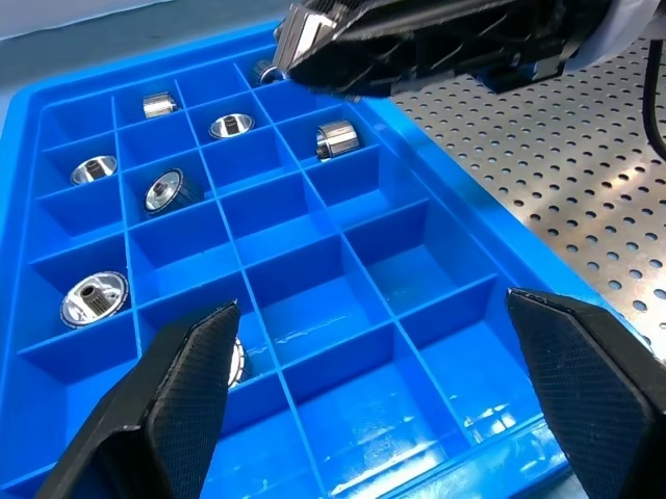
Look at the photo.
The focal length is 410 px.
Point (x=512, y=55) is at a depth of 0.120 meters.
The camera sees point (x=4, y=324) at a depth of 0.165 meters.
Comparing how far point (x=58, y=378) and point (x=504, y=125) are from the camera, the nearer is point (x=58, y=378).
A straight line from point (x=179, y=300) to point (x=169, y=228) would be 0.051 meters long.
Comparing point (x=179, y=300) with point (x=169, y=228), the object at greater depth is point (x=169, y=228).
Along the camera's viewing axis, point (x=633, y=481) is 0.063 meters out.
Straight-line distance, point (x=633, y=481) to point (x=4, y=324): 0.209 meters.
